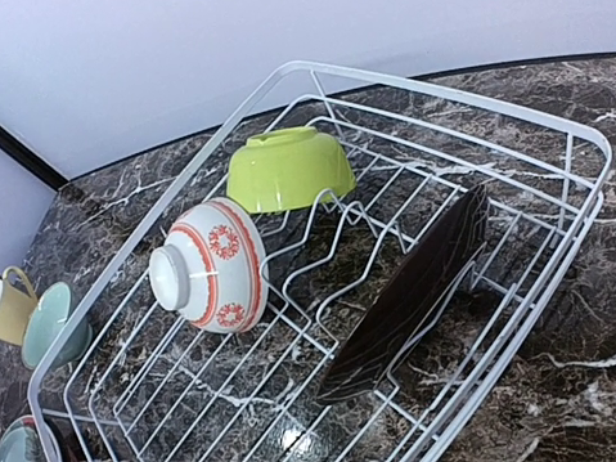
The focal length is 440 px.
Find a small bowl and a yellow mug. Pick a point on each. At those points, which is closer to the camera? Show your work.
Small bowl: at (280, 170), depth ≈ 32.4 cm
Yellow mug: at (7, 308), depth ≈ 51.2 cm
Comparison: 32.4 < 51.2
Closer: small bowl
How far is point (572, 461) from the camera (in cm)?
23.6
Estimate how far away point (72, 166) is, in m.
0.834
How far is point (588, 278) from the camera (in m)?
0.285
